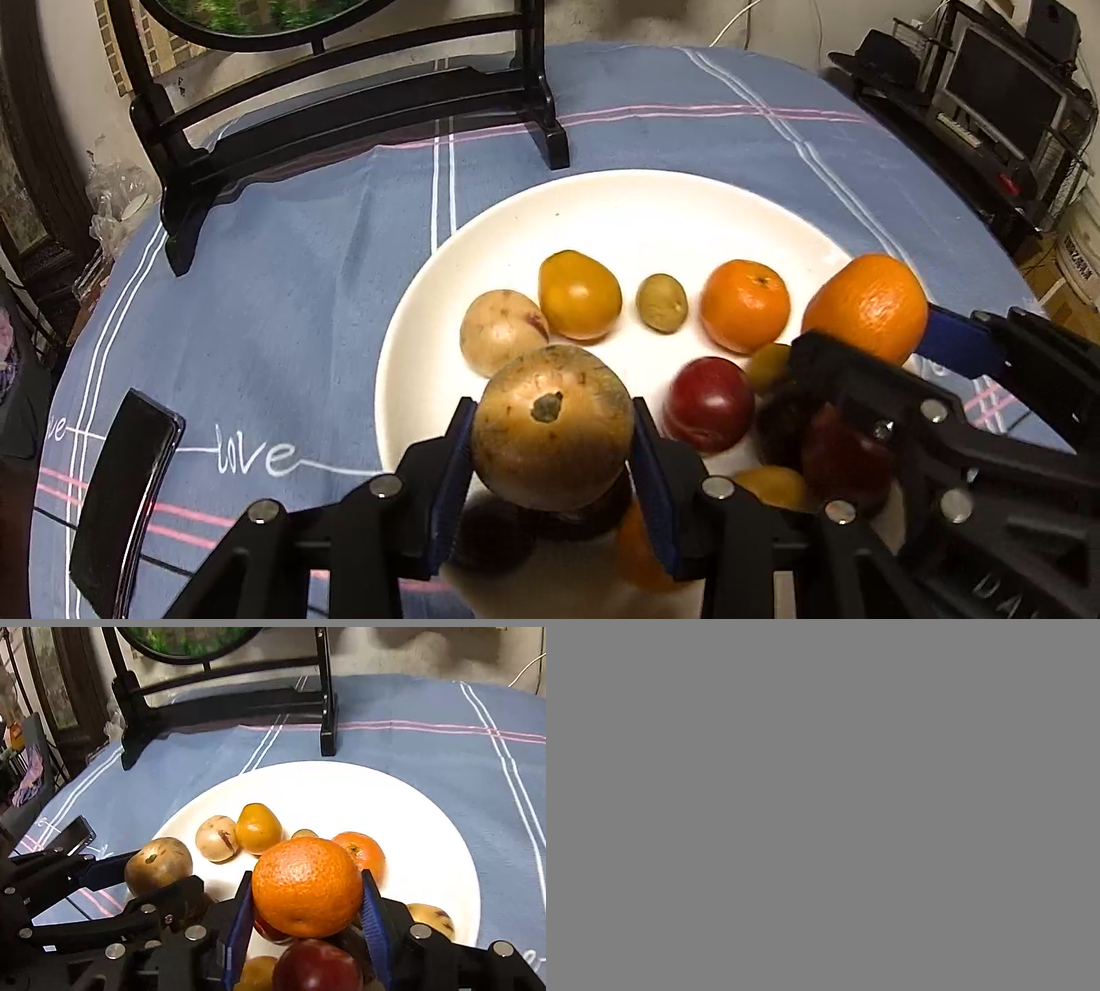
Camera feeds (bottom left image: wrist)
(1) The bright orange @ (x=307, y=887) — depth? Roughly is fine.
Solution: About 9 centimeters from the camera.
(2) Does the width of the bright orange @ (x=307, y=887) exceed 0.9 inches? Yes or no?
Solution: yes
